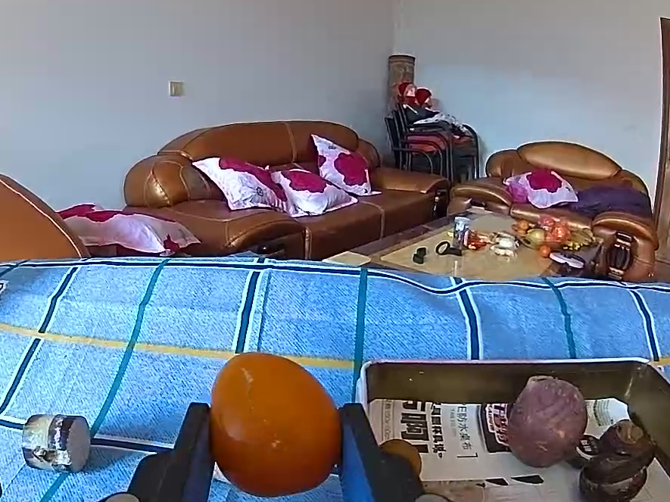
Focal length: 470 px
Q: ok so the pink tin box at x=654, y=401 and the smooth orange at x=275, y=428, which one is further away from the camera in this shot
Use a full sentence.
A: Between the pink tin box at x=654, y=401 and the smooth orange at x=275, y=428, the one lying at greater depth is the pink tin box.
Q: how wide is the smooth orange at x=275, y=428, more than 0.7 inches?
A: yes
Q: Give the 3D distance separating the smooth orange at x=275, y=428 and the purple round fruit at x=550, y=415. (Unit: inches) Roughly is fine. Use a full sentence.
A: The straight-line distance between the smooth orange at x=275, y=428 and the purple round fruit at x=550, y=415 is 7 inches.
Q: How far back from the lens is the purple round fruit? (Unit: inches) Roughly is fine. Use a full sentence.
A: The distance between the lens and the purple round fruit is 8 inches.
